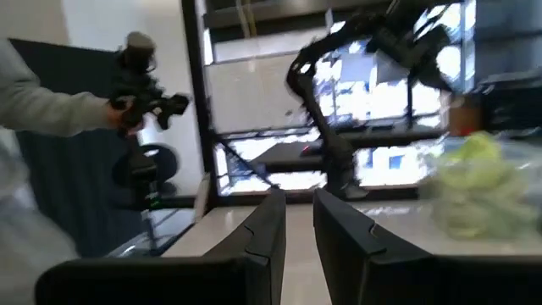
Query: Pixel (356,196) and pixel (524,109): how much farther off is the second one?
Result: roughly 0.87 m
Query: Pixel (299,193) and pixel (236,123): how much farther off is the second one?
Result: roughly 2.95 m
Query: Pixel (253,227) and pixel (350,108): how much farther off is the second one?
Result: roughly 3.23 m
Query: From this vantage point, how far off is pixel (52,30)?
Result: roughly 2.38 m
Query: What's the as-the-crow-flies distance from pixel (299,193) to pixel (356,196)?
Result: roughly 0.16 m
Query: need distance pixel (52,30) to pixel (524,109)
Result: roughly 3.62 m
